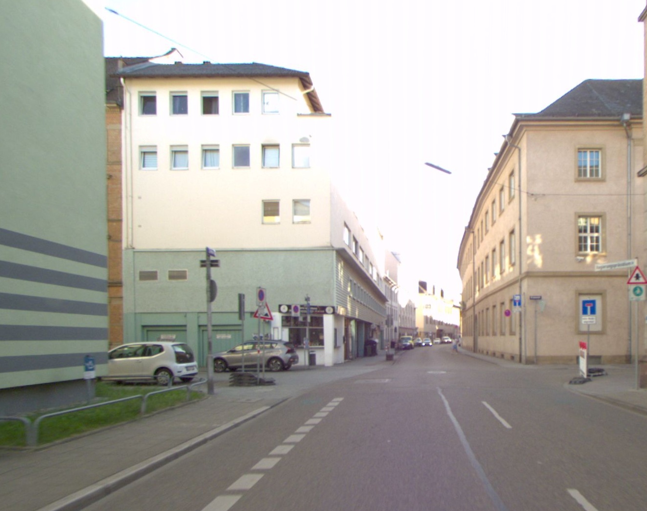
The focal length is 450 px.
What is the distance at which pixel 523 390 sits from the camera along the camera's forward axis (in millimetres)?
11616

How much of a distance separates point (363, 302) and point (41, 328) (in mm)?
26100

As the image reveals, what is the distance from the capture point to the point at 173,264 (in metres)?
26.4

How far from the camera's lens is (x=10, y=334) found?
9105mm

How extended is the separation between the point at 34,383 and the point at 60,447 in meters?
2.92

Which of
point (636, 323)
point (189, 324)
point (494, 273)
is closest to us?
point (636, 323)

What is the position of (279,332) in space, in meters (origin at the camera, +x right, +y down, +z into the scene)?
(-2.22, 4.21, 24.67)

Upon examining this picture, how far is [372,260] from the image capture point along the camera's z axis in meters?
45.1

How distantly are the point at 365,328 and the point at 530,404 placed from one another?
28.7 m

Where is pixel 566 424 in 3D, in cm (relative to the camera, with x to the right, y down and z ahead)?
(443, 301, 712)

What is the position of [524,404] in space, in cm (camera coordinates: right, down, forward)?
(467, 340, 935)

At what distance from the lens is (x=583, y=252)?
2240 cm

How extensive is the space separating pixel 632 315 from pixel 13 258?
24.8 m

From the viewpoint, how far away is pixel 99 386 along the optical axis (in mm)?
12774

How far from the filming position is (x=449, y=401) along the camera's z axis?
9957 mm

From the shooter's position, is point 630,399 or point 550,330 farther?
point 550,330

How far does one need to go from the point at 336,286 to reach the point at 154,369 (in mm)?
11073

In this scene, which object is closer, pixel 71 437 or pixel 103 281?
pixel 71 437

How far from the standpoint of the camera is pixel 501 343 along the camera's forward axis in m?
28.6

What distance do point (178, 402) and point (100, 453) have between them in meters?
4.07

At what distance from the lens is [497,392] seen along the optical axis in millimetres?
11297

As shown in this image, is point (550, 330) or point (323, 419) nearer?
point (323, 419)

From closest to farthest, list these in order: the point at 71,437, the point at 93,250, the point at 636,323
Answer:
the point at 71,437, the point at 93,250, the point at 636,323
